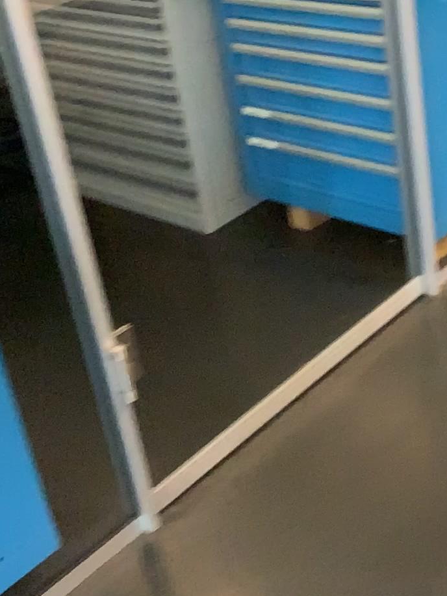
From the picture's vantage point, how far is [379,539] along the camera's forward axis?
2.07 m

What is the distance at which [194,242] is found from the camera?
129 inches

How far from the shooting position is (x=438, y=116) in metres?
2.66

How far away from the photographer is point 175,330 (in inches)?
113

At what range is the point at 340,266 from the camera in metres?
3.02

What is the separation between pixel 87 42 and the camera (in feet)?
11.1

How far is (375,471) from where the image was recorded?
2238mm

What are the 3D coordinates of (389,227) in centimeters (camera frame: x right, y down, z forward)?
(49, -20, 301)

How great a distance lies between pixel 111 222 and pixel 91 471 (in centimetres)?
133

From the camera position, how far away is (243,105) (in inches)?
126

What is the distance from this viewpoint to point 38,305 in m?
3.14

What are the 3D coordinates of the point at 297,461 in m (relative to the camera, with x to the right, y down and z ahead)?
(0.16, 0.36, 2.31)

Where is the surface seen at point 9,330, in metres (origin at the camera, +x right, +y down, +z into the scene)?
(-0.61, 0.09, 3.05)
